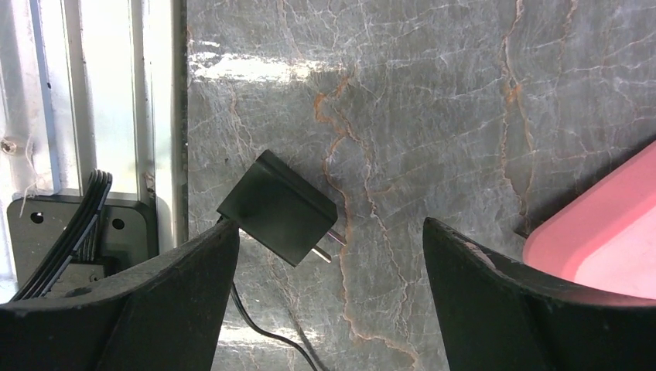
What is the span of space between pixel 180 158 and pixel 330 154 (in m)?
0.08

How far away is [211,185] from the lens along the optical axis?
0.592 ft

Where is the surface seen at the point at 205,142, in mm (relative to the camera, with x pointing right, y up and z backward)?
(-67, 23, -175)

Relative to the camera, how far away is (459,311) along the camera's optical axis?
107 mm

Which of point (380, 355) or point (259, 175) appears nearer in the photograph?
point (259, 175)

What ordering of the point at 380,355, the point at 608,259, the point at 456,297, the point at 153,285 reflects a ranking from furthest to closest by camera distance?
the point at 380,355
the point at 608,259
the point at 456,297
the point at 153,285

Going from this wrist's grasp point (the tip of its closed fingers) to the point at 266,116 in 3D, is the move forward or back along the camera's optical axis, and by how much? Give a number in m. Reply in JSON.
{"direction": "forward", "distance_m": 0.023}

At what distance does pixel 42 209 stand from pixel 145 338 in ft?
0.48

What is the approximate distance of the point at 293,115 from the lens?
17.3 centimetres

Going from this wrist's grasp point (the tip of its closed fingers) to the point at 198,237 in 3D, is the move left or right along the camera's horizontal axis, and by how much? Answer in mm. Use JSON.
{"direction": "left", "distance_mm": 48}

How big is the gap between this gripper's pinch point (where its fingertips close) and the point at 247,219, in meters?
0.04

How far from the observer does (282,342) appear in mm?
208

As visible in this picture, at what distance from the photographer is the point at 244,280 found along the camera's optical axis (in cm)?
19.6

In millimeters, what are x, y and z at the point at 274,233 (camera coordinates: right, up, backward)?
(-28, -22, -160)

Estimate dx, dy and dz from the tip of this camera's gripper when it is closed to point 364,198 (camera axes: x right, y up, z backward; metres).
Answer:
(0.019, 0.012, -0.037)

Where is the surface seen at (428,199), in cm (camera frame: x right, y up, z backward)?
(5.3, -0.7, -18.8)

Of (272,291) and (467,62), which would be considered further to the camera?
(272,291)

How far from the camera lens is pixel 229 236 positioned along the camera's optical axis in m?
0.14

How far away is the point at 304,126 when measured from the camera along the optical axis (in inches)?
6.88

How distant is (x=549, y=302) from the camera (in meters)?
0.06

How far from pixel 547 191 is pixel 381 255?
4.00 inches

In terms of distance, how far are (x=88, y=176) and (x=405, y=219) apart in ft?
0.57

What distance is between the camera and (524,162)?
0.18 meters

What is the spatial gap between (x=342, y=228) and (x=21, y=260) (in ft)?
0.57

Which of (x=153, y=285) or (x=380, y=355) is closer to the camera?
(x=153, y=285)

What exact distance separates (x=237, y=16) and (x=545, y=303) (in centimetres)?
16.7

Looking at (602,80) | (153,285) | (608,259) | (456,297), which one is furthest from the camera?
(602,80)
